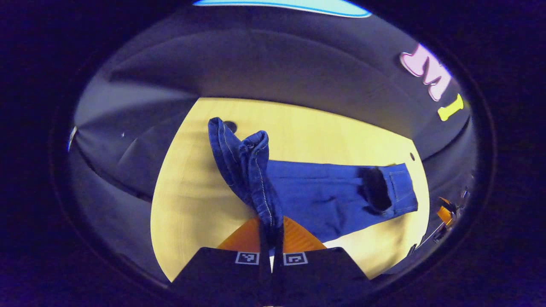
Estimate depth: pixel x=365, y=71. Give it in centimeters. 18.4 cm or so.
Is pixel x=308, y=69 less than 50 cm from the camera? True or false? true
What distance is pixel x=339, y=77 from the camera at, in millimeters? It's roughly 229 mm from the lens.
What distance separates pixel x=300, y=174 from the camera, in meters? Estimated at 0.299 m.
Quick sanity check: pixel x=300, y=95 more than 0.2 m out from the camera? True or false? true
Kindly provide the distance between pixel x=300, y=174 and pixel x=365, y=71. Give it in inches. Around 12.2 in.
